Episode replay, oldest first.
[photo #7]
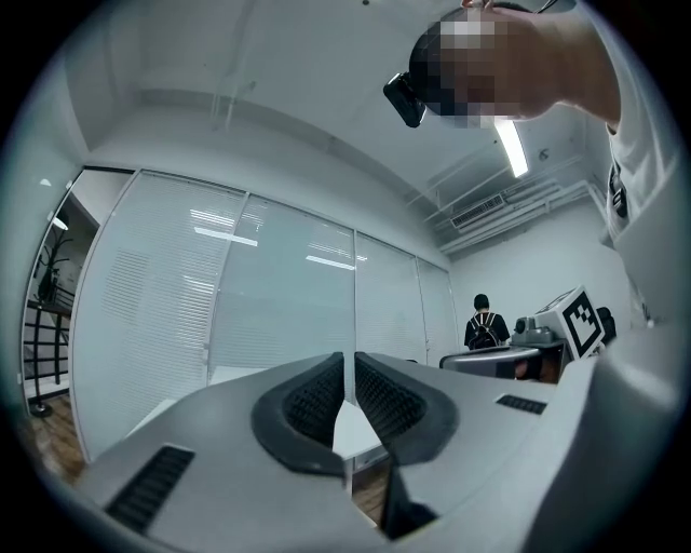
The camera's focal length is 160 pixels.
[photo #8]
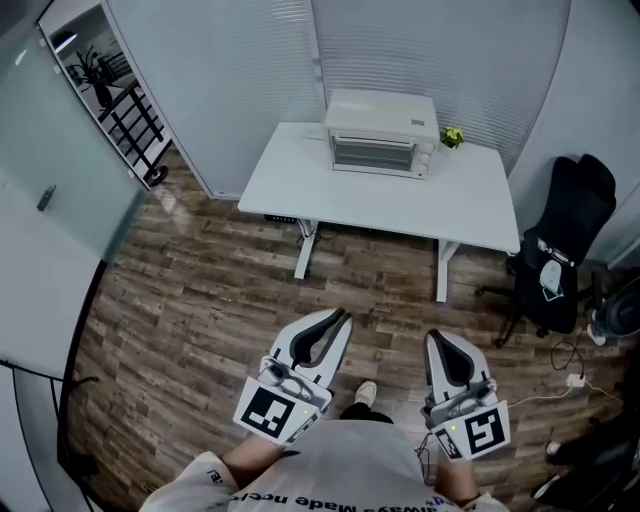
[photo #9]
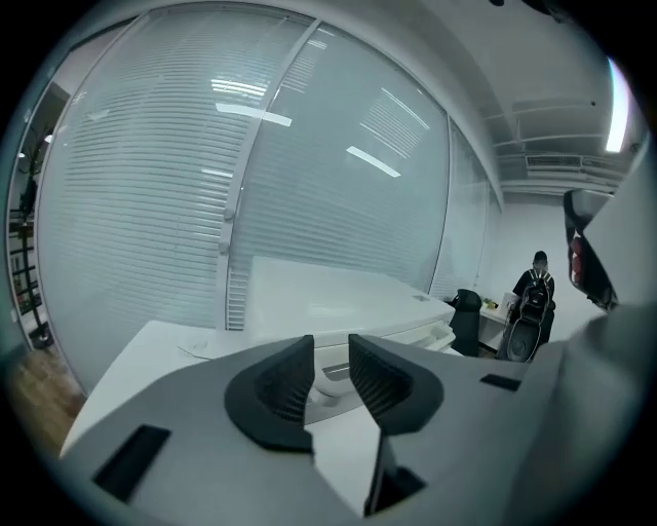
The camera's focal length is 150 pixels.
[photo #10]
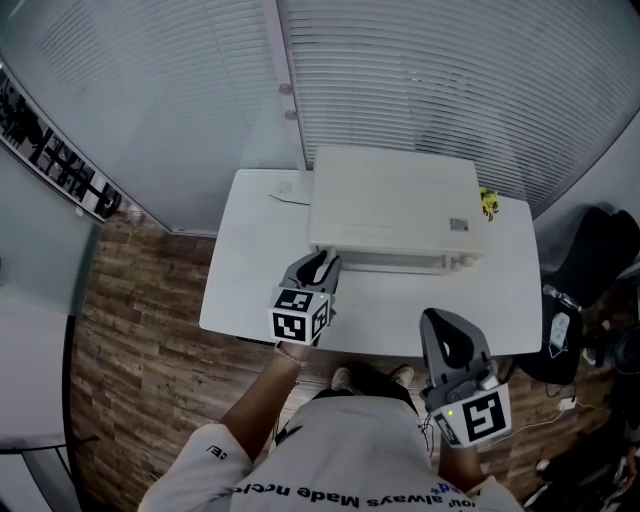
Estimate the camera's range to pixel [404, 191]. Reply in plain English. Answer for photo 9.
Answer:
2.1 feet, roughly.
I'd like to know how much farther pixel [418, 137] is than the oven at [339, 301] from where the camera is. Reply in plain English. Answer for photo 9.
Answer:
Something like 1.4 feet.
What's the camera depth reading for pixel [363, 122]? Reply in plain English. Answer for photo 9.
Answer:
1.6 feet.
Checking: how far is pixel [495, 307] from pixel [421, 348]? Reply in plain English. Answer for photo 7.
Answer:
I get 4.7 feet.
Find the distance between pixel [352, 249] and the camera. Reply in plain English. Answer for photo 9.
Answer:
Depth: 1.9 feet.
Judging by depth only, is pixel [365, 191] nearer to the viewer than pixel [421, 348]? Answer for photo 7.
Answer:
No
